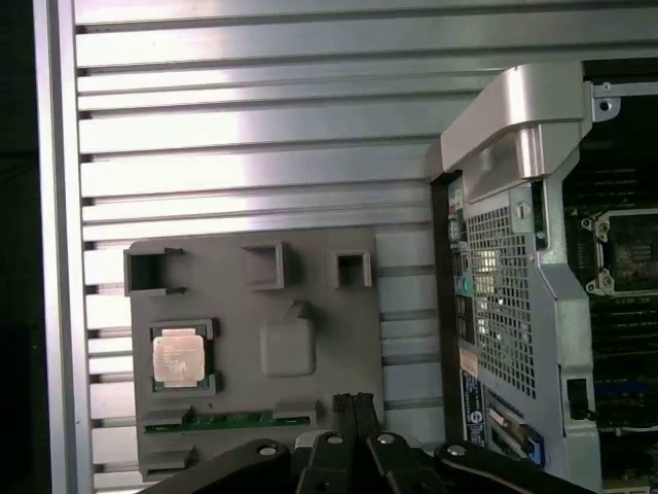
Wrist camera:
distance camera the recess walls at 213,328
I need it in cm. It's 35 centimeters away.
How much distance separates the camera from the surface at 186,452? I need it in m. It's roughly 0.35 meters from the lens.
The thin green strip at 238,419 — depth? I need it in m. I'd estimate 0.34 meters.
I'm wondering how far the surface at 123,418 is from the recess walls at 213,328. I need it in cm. Somewhere around 12 centimeters.
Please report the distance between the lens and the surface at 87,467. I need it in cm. The camera is 36 centimeters from the surface at 87,467.
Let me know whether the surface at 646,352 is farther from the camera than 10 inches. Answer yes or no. yes
